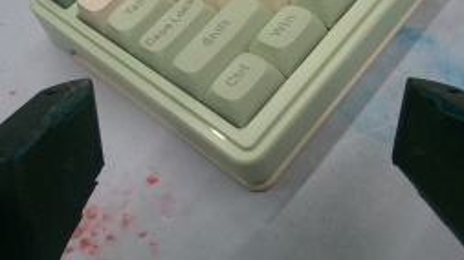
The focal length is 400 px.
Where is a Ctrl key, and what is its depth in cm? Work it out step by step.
Position in the image: (248, 83)
Endpoints: (223, 113), (265, 61)
Span in the image = √((265 − 223)² + (113 − 61)²) = 67 px
Real span ≈ 2.2 cm
Depth = focal length × real span ÷ span in the image = 400 × 2.2 ÷ 67 = 13.1 cm
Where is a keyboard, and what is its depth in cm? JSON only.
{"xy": [232, 10], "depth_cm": 14.2}
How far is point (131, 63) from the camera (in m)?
0.15
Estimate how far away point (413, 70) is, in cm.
14.3
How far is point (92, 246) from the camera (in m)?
0.15
